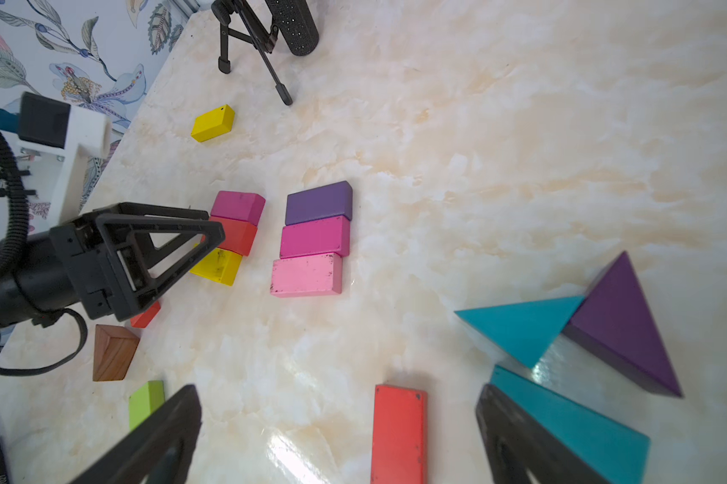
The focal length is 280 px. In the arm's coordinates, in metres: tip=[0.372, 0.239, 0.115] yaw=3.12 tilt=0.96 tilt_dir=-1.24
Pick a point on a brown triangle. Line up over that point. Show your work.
Brown triangle: pixel (114, 358)
Going straight down, the gripper lands at: (405, 394)
Gap right in the image ≈ -0.307 m
Gap up in the image ≈ 0.023 m
Image right, in the arm's axes = (cos(yaw), sin(yaw)) = (cos(3.12), sin(3.12)) = (-1.000, 0.022)
Image up, in the arm's axes = (-sin(yaw), cos(yaw)) = (-0.022, -1.000)
Move = gap right × image right + gap up × image up = -0.307 × (-1.000, 0.022) + 0.023 × (-0.022, -1.000) = (0.306, -0.030) m
Goal = tip + move = (0.372, 0.239) + (0.306, -0.030) = (0.678, 0.209) m
Length of the move = √(0.306² + (-0.030)²) = 0.307 m
Already lined up (within 0.02 m)? 0.307 ≥ 0.02, so no
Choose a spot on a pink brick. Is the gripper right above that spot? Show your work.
Pink brick: pixel (305, 277)
Going straight down, the gripper lands at: (405, 394)
Gap right in the image ≈ -0.073 m
Gap up in the image ≈ 0.076 m
Image right, in the arm's axes = (cos(yaw), sin(yaw)) = (cos(3.12), sin(3.12)) = (-1.000, 0.022)
Image up, in the arm's axes = (-sin(yaw), cos(yaw)) = (-0.022, -1.000)
Move = gap right × image right + gap up × image up = -0.073 × (-1.000, 0.022) + 0.076 × (-0.022, -1.000) = (0.071, -0.078) m
Goal = tip + move = (0.372, 0.239) + (0.071, -0.078) = (0.443, 0.161) m
Length of the move = √(0.071² + (-0.078)²) = 0.105 m
Lined up (within 0.02 m)? 0.105 ≥ 0.02, so no
